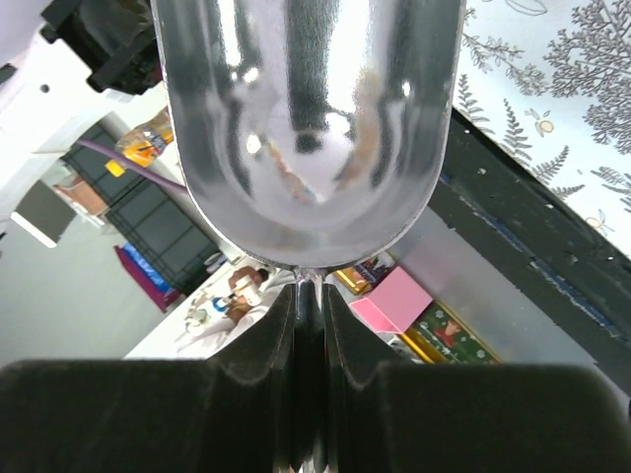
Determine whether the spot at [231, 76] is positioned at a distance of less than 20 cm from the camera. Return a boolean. True
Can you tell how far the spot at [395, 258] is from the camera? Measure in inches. Relative to the camera, the spot at [395, 258] sits at a depth of 22.7 in.
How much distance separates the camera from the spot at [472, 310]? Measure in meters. The camera is separated from the spot at [472, 310] by 0.501 m.
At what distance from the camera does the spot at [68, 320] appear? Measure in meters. In this image, the depth of the spot at [68, 320] is roughly 2.392 m.
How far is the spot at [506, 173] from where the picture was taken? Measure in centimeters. From where the picture was taken, the spot at [506, 173] is about 27.3 cm away.
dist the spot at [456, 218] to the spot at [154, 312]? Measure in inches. Measured point to point, the spot at [456, 218] and the spot at [154, 312] are 95.4 in apart.
